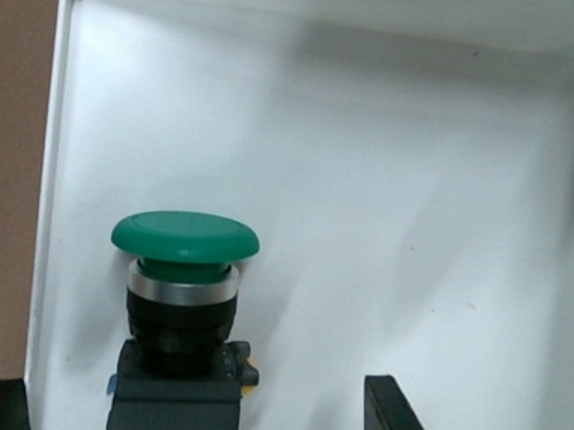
Measured at the fingertips, my distance to the green-capped button is four centimetres.
